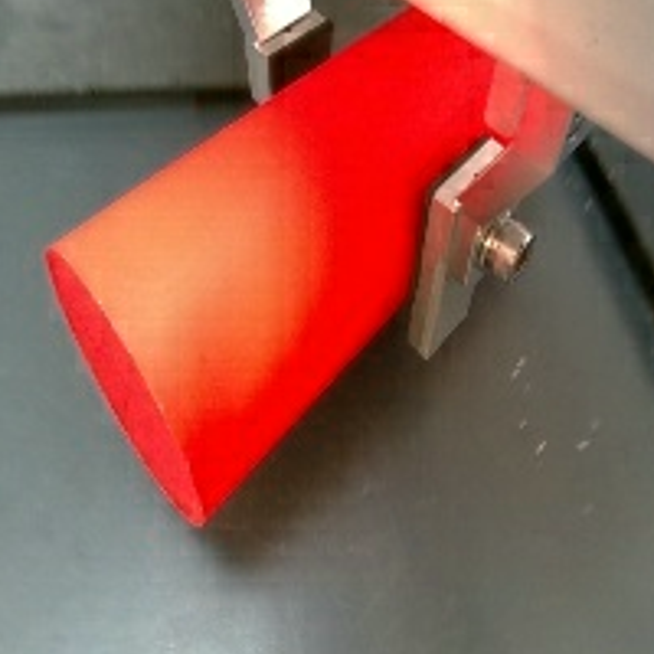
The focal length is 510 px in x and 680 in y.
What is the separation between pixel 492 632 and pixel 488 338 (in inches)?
2.70

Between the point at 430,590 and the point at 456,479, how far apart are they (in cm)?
2.5

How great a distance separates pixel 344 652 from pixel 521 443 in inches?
2.64

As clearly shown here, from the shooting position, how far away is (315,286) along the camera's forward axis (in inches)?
3.94

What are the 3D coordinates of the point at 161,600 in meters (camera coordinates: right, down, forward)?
(-0.039, 0.049, 0.120)

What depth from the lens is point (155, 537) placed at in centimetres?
12.8

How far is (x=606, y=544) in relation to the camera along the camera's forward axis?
5.20 inches

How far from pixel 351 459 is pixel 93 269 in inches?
3.12

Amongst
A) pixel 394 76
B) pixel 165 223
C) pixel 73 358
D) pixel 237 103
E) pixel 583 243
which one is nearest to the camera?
pixel 165 223

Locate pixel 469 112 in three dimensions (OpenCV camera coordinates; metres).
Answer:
(0.035, -0.039, 0.126)

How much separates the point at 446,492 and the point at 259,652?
0.187 ft

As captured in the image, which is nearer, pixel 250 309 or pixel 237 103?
pixel 250 309

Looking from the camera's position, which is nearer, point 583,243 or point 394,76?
point 394,76

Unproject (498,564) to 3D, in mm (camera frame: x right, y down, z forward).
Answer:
(44, 45, 128)

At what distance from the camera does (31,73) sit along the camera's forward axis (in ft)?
0.660

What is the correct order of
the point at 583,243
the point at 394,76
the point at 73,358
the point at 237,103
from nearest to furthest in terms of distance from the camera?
the point at 394,76 → the point at 73,358 → the point at 583,243 → the point at 237,103

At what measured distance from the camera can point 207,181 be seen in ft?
0.322

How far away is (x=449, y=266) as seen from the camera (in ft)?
0.351

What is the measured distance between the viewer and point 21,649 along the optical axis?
0.372 ft

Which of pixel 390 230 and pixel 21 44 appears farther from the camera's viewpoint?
pixel 21 44

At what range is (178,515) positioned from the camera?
131 millimetres

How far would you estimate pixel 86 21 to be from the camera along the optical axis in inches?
7.90

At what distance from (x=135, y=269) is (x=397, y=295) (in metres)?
0.059
